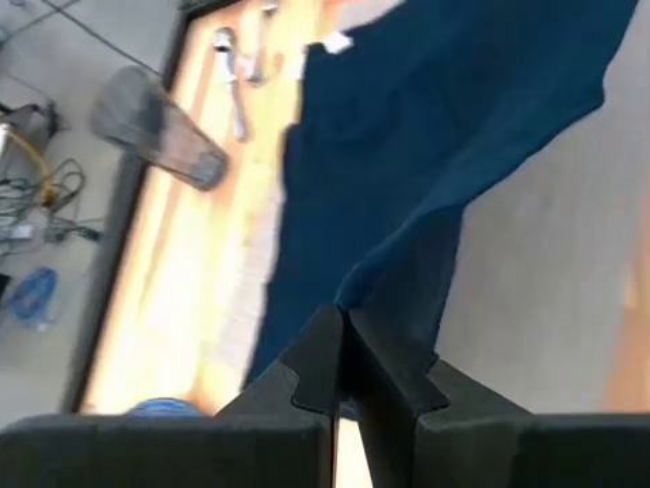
Along the optical axis, what's the offset from the spot at pixel (637, 236) to the spot at pixel (270, 107) in m?
Behind the spot at pixel (637, 236), at a greater camera distance, sits the spot at pixel (270, 107), by 0.246 meters.
Along the optical axis, what's the offset from the spot at pixel (454, 393) to the spot at pixel (302, 265) in m?
Behind the spot at pixel (454, 393), at a greater camera distance, sits the spot at pixel (302, 265), by 0.395 meters.
Along the optical axis, what's the offset from the spot at pixel (60, 369) to the spot at pixel (37, 50) in m?
Behind the spot at pixel (60, 369), at a greater camera distance, sits the spot at pixel (37, 50), by 1.430 meters.
Please tell me the depth of the spot at pixel (215, 260) as seen from the camera. Answer in m.
Seen from the camera, the spot at pixel (215, 260) lies at a depth of 0.533 meters.
how far is the spot at pixel (60, 369) from the spot at pixel (637, 236) in real life
Answer in m.
A straight line from the spot at pixel (637, 236) to the spot at pixel (60, 369) would be 2.142 meters long.
Judging from the image, how far is the spot at pixel (302, 265) from the spot at pixel (37, 50) in m?
The segment joining the spot at pixel (302, 265) and the spot at pixel (37, 50) has a length of 3.909 meters.
